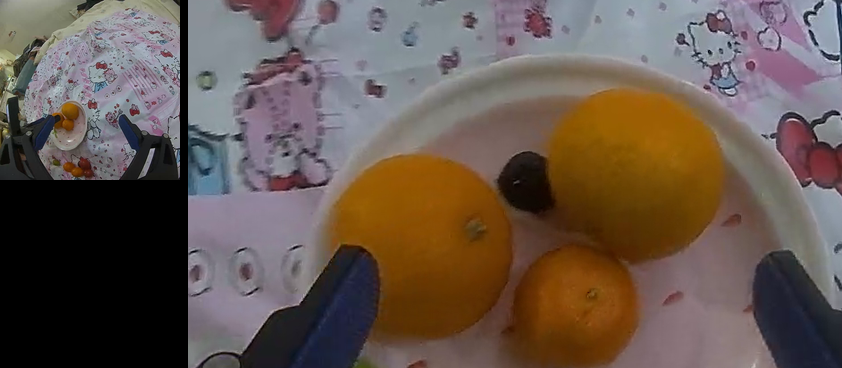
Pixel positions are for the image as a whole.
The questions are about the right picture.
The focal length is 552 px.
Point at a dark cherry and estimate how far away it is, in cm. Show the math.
Pixel: (526, 183)
Opposite edges: (519, 152), (528, 213)
Span in pixels = √((528 - 519)² + (213 - 152)²) = 62 px
Real span ≈ 2.3 cm
Depth = focal length × real span / span in pixels = 552 × 2.3 / 62 = 20.5 cm
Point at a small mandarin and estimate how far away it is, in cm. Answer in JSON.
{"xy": [577, 306], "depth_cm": 17.5}
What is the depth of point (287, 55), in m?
0.22
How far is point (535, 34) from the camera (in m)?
0.24
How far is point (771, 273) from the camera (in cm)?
10.4
